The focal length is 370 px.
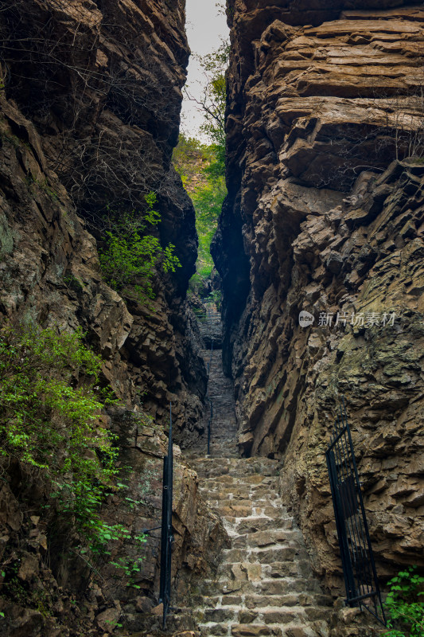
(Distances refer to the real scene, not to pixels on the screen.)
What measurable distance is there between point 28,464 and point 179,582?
2.83 metres

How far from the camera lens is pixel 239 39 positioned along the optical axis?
11.9 meters

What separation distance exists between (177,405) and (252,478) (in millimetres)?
4039

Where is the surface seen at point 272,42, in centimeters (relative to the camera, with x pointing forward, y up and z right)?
(1047, 772, 169)

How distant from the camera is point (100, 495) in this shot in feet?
14.3

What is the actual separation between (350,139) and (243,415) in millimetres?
8232

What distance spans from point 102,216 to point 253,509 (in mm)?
7379

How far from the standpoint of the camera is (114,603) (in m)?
3.66

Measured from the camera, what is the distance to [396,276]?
5824 millimetres

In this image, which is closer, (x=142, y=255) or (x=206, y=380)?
(x=142, y=255)

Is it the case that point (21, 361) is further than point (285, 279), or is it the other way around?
point (285, 279)

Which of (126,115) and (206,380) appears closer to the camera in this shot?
(126,115)

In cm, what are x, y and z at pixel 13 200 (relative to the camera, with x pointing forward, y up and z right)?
(486, 154, -258)

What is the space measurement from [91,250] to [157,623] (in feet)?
18.6

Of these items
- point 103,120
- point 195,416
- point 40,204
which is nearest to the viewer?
point 40,204

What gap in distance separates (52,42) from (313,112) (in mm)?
5692

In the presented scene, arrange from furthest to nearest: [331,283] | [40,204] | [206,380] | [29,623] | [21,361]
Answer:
[206,380] → [331,283] → [40,204] → [21,361] → [29,623]

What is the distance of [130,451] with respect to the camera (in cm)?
507

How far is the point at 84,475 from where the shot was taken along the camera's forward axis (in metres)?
3.62

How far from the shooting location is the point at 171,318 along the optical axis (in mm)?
12188

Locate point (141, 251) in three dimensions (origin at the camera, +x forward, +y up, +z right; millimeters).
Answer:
(9250, 1664, -1733)

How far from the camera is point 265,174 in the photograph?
10.7m

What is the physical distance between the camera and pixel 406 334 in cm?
504
